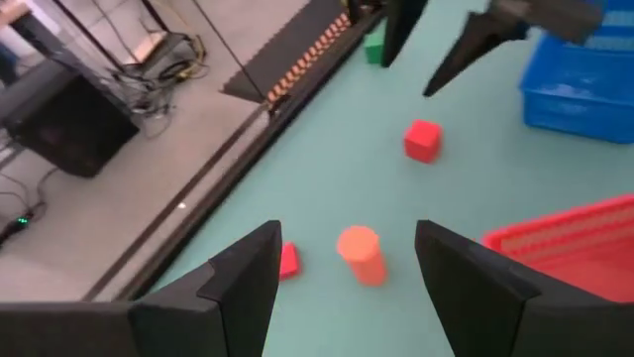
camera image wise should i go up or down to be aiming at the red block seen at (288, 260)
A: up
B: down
B
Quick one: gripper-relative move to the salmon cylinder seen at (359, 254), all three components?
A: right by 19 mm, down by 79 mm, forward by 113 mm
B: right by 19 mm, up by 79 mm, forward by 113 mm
A
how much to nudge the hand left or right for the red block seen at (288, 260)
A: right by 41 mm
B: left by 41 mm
B
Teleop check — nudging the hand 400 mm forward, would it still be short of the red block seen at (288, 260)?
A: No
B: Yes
A
